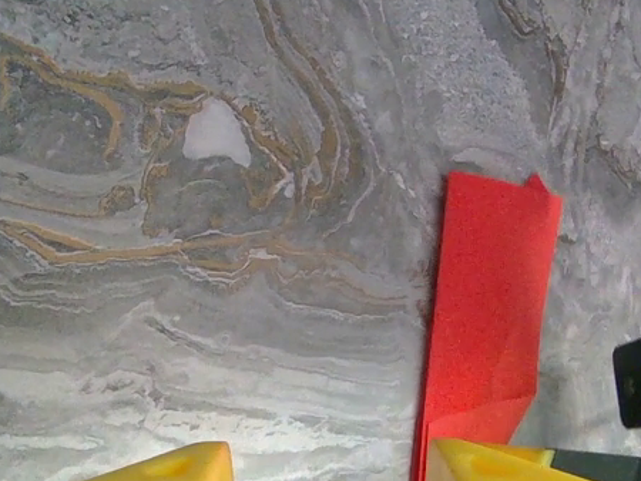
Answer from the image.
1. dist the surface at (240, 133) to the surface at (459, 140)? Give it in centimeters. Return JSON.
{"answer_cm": 10.6}
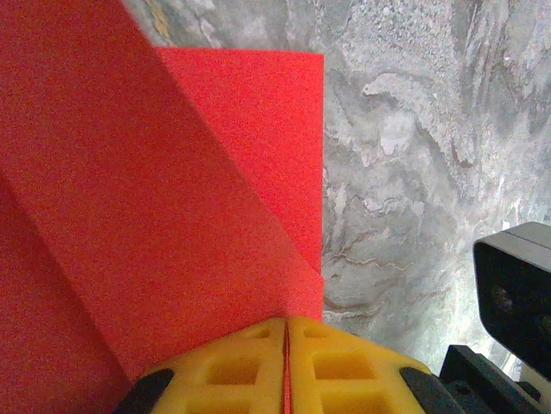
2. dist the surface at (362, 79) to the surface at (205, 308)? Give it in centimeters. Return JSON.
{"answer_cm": 7.6}
